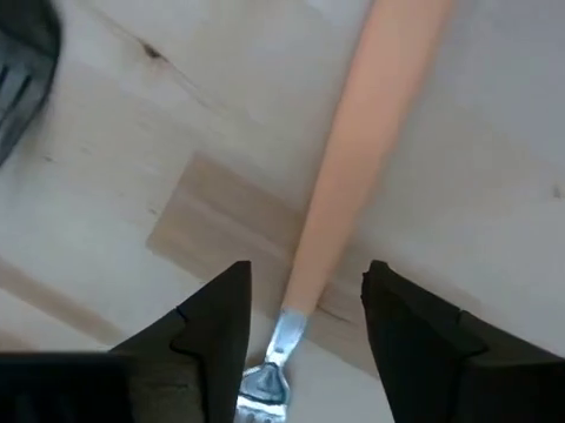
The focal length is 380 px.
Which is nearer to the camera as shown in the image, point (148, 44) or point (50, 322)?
point (148, 44)

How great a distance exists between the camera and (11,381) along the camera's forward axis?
0.107ft

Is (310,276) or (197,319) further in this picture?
(310,276)

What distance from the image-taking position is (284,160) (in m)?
0.12

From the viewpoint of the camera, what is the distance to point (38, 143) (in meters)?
0.12

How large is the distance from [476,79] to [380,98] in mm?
28

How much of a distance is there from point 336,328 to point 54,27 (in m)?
0.13

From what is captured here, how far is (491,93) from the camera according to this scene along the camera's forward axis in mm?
107

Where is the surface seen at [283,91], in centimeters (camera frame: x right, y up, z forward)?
(0.0, 3.5, 11.1)

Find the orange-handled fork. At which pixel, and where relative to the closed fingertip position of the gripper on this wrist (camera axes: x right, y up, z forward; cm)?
(361, 153), offset (1.6, 3.6, -0.1)

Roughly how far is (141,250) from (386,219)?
0.08m

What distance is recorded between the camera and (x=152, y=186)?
0.12 metres

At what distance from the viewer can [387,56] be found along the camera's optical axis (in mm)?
101

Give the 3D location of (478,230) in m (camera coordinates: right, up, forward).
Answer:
(0.060, -0.006, 0.117)

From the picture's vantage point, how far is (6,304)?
140 mm

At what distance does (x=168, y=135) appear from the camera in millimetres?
117

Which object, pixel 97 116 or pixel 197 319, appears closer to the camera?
pixel 197 319
